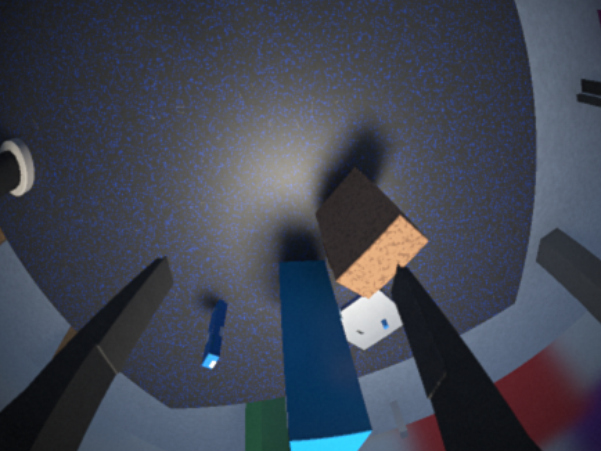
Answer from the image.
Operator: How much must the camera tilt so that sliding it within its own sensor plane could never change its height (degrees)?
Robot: About 29 degrees
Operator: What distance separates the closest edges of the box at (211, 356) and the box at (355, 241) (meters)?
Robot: About 0.194 meters
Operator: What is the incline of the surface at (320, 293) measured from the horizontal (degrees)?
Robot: About 90 degrees
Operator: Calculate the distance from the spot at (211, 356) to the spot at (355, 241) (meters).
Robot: About 0.231 meters
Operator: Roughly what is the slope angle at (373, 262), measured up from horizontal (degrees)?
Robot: About 0 degrees
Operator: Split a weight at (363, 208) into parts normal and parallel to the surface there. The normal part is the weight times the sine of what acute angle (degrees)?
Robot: About 0 degrees
